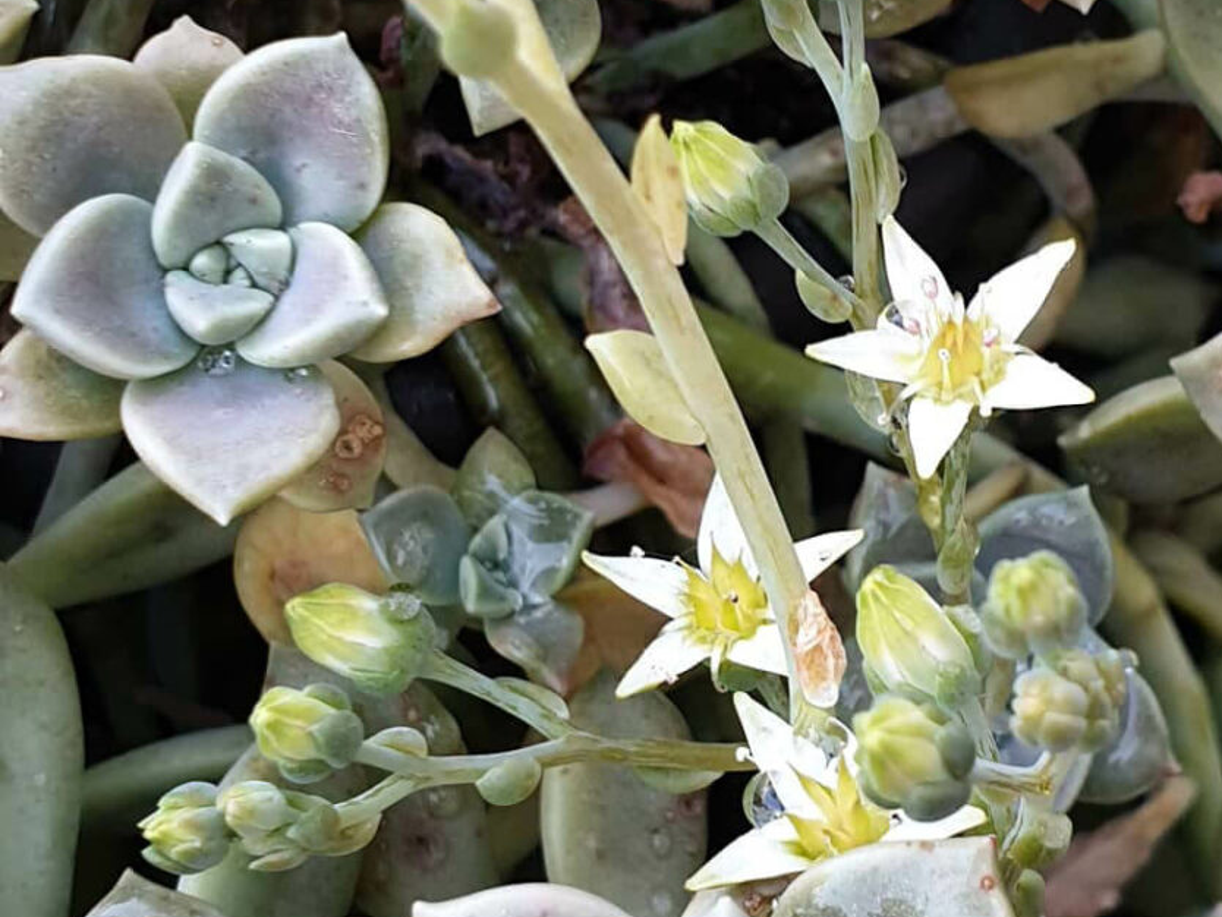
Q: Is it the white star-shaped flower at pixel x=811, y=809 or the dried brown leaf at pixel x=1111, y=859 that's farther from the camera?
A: dried brown leaf
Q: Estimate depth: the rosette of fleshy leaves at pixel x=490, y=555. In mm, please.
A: 209
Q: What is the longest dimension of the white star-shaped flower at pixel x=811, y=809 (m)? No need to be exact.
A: 0.02
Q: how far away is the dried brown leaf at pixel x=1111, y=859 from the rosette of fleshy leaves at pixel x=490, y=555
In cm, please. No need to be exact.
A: 6
